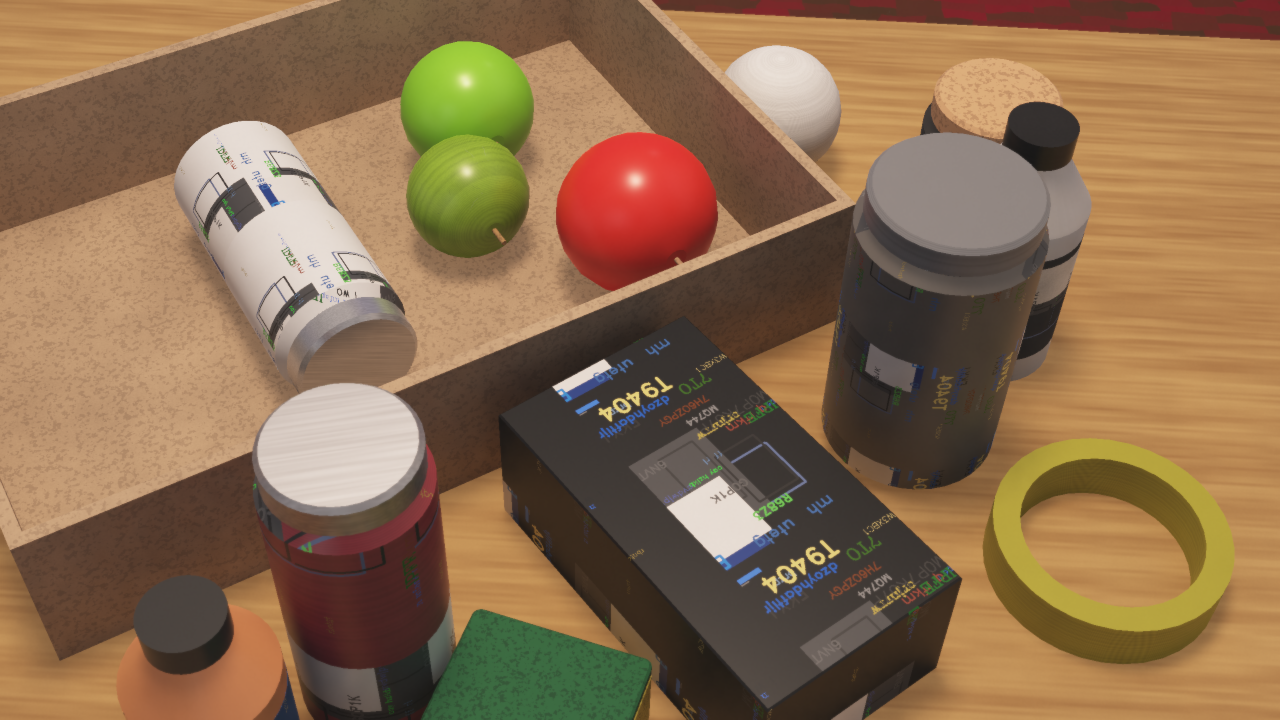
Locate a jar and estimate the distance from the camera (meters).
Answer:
[356,550], 0.526 meters

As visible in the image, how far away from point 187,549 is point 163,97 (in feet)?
0.88

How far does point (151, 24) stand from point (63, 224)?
0.563 ft

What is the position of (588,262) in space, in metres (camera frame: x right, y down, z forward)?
(-0.024, -0.045, 0.749)

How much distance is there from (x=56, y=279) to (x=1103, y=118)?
0.56 metres

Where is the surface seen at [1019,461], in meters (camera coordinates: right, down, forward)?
(0.162, 0.043, 0.694)

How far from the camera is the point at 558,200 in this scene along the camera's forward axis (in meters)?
0.76

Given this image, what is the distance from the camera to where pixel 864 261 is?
635 mm

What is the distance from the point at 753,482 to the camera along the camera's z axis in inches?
24.90

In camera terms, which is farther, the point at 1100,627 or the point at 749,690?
the point at 1100,627

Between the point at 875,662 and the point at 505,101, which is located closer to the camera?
the point at 875,662

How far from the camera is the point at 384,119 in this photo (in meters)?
0.87

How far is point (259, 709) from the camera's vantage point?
0.54 m

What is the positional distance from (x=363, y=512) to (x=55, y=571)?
16.5 cm

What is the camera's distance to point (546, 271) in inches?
31.33

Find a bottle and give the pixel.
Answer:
(201, 659)

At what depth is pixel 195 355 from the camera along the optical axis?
75.3 centimetres

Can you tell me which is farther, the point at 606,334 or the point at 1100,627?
the point at 606,334

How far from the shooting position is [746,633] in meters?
0.59
